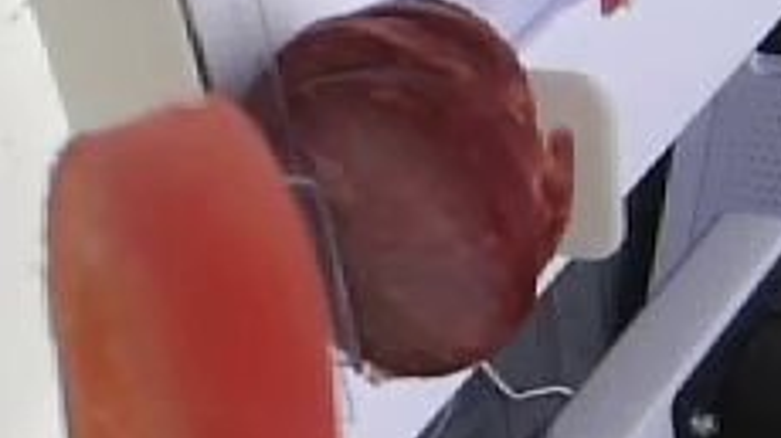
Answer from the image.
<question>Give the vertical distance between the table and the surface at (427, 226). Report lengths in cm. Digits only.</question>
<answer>4.9</answer>
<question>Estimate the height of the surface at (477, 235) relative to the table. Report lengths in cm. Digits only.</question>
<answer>5.8</answer>
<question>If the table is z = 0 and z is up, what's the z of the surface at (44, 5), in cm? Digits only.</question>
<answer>0.0</answer>
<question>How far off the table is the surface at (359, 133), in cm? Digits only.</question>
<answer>3.8</answer>
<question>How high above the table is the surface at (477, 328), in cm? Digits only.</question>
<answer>5.6</answer>
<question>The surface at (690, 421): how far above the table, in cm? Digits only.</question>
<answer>2.4</answer>
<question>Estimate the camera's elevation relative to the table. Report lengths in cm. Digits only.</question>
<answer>18.7</answer>
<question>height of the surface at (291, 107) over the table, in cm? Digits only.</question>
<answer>2.5</answer>
